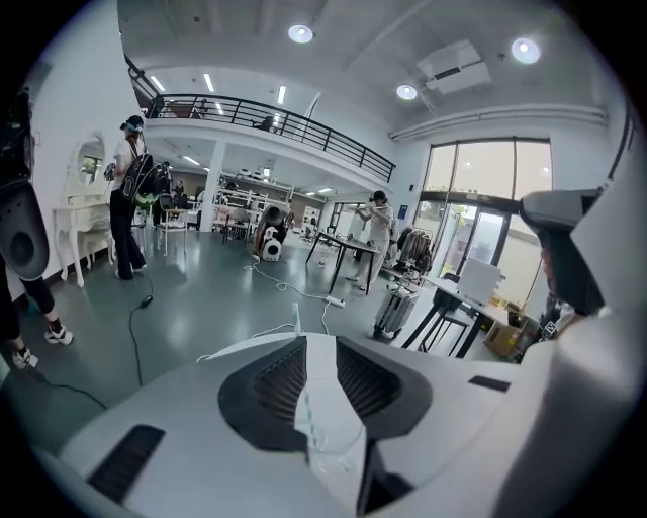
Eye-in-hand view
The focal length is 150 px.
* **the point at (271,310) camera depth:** 1.446 m.
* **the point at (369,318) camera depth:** 1.773 m.
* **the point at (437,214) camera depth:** 3.752 m.
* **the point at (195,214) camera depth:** 3.673 m.
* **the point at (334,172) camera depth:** 4.200 m.
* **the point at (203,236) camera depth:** 3.226 m.
